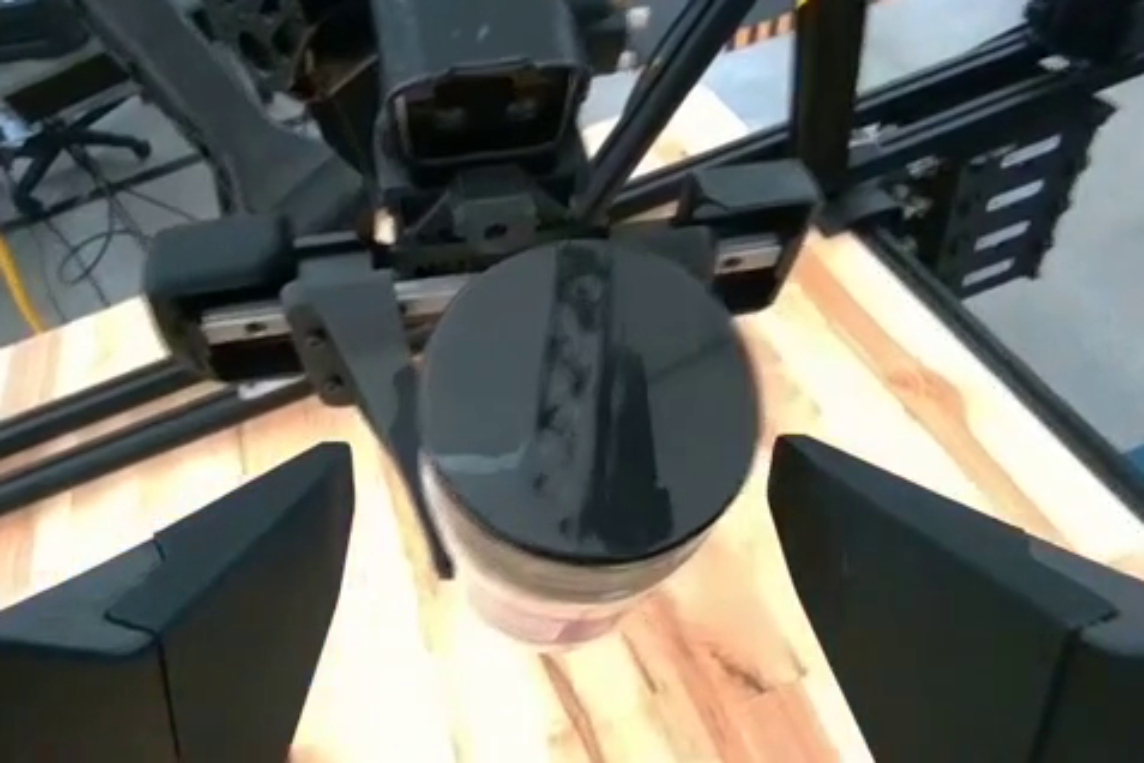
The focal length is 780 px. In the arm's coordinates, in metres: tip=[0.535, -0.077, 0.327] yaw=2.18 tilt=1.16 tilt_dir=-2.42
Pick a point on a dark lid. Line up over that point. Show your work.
Dark lid: pixel (579, 392)
Where the gripper would land: (572, 473)
Gap right in the picture ~ 0.003 m
Gap up in the picture ~ 0.005 m
Picture right, in the arm's axes = (cos(yaw), sin(yaw)) = (cos(2.18), sin(2.18)) = (-0.572, 0.820)
Picture up, in the arm's axes = (-sin(yaw), cos(yaw)) = (-0.820, -0.572)
Move = gap right * picture right + gap up * picture up = 0.003 * (-0.572, 0.820) + 0.005 * (-0.820, -0.572) = (-0.006, 0.000) m
Goal = tip + move = (0.535, -0.077) + (-0.006, 0.000) = (0.529, -0.077) m
Length of the move = sqrt((-0.006)**2 + 0.000**2) = 0.006 m
Lined up before the move (within 0.02 m)? 0.006 < 0.02, so yes
